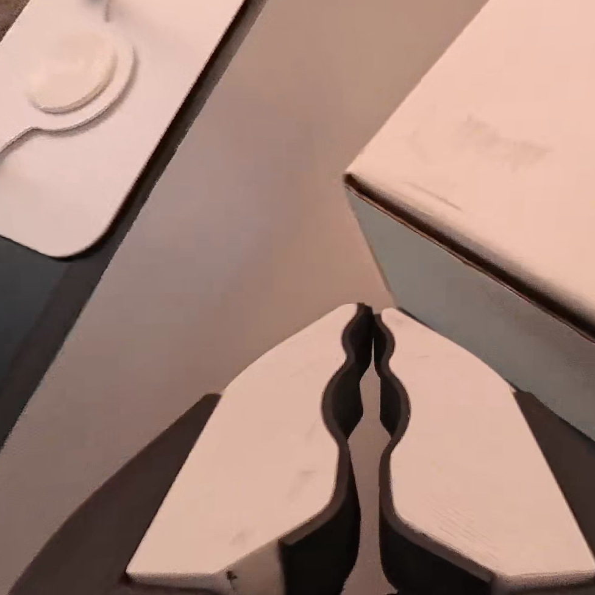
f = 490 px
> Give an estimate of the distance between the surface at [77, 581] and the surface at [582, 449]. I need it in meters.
0.077 meters
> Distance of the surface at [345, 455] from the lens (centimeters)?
7.9 centimeters
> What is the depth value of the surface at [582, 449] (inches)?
2.9 inches
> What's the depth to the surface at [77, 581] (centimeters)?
6.5 centimeters
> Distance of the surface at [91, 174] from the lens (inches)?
13.0 inches
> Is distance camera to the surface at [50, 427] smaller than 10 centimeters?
No
